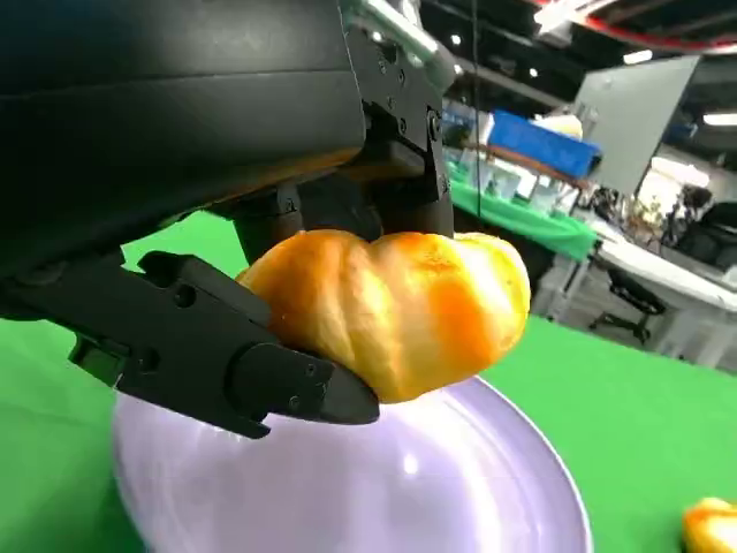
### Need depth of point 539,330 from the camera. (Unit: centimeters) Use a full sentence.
Point 539,330 sits 49.1 centimeters from the camera.

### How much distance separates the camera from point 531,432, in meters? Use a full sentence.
From the lens, point 531,432 is about 0.233 meters away.

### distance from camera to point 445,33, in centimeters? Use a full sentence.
From the lens, point 445,33 is about 562.6 centimeters away.

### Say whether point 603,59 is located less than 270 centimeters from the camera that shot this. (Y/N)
N

